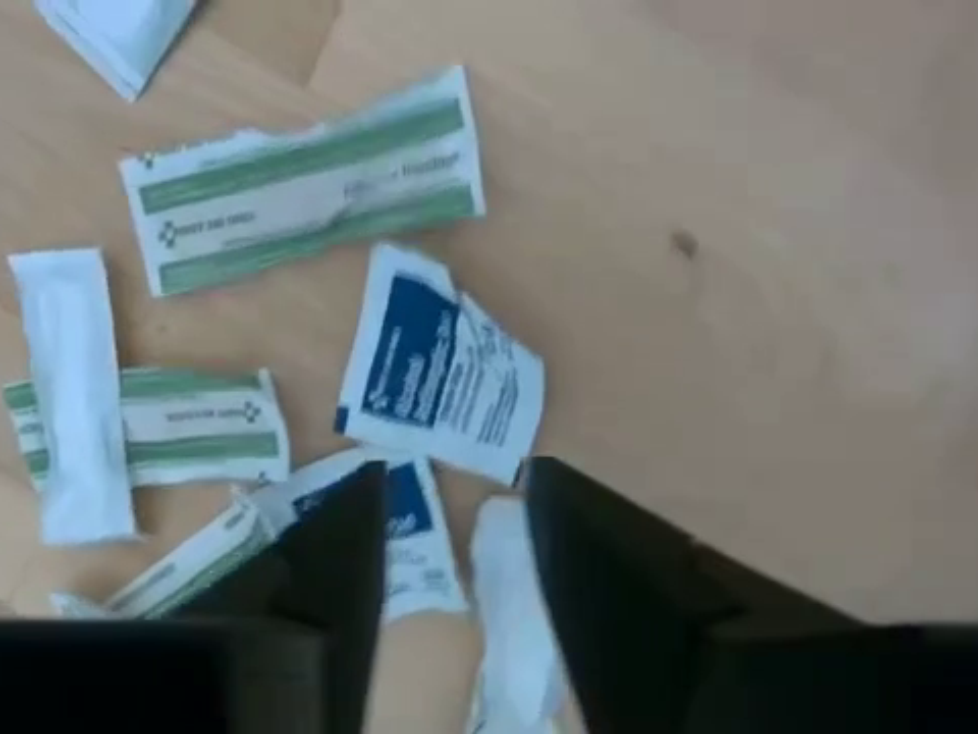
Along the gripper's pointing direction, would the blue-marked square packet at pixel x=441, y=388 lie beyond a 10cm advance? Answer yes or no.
No.

